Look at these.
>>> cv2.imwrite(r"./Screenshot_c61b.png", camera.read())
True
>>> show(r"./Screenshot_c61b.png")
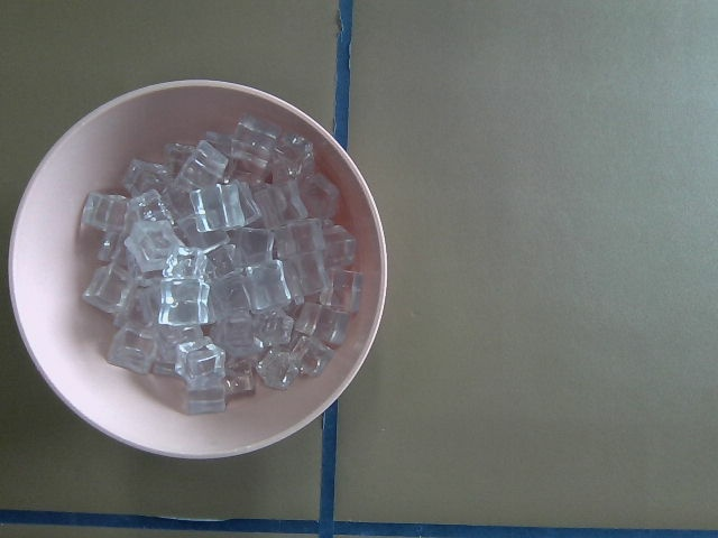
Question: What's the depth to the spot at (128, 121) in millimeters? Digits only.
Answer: 291

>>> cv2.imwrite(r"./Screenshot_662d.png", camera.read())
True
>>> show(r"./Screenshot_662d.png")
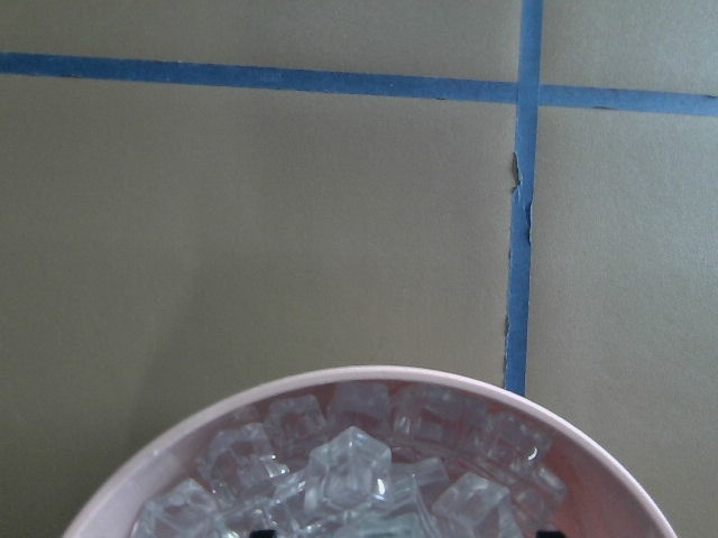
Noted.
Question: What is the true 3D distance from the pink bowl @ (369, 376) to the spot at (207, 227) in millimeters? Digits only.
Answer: 131

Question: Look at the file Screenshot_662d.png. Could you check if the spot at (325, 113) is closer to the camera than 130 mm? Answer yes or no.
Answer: No

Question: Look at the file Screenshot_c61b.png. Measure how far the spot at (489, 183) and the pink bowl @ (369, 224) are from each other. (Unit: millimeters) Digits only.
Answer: 130

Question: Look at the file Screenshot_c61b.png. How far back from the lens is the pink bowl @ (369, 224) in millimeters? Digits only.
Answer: 285

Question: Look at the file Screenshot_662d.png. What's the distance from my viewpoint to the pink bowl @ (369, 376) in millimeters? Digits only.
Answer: 144

